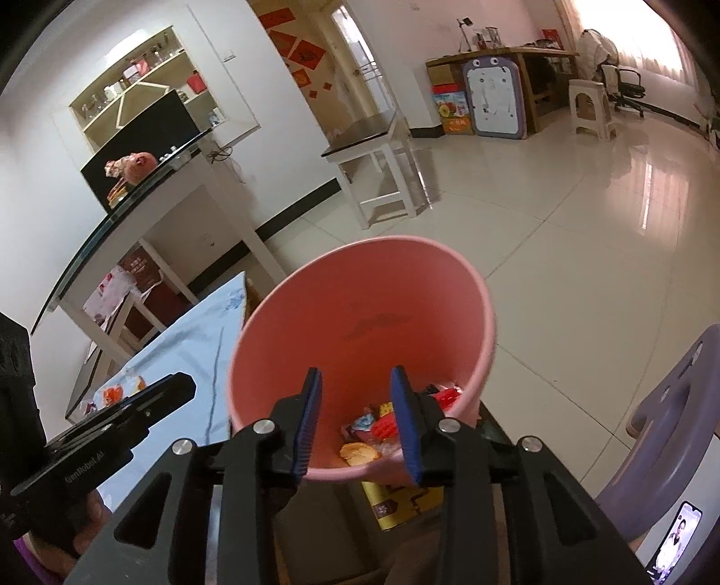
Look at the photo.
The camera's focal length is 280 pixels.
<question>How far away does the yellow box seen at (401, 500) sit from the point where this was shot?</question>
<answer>about 28.6cm</answer>
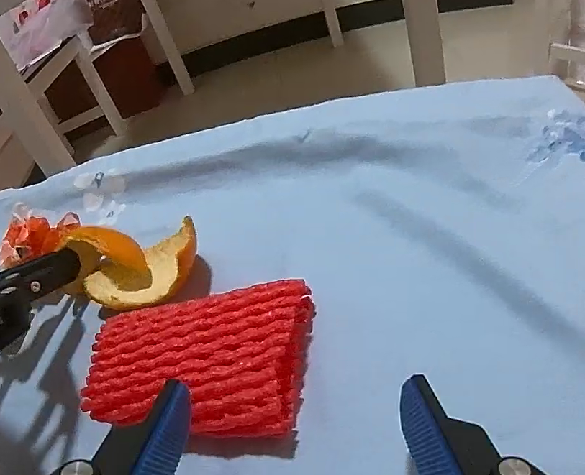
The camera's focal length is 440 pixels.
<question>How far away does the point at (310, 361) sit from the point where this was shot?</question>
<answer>about 16.3cm</answer>
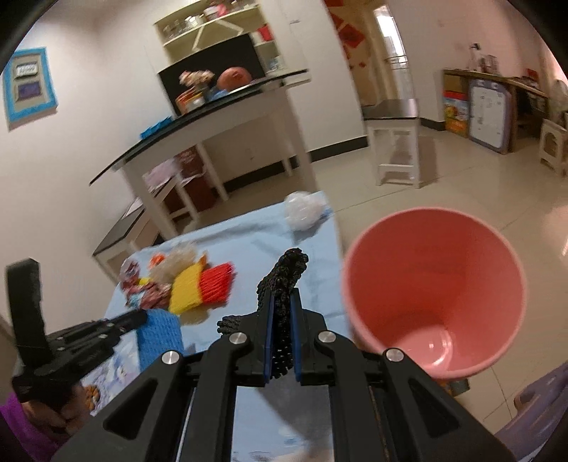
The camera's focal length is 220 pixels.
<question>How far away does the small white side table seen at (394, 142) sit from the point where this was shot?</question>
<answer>about 172.0cm</answer>
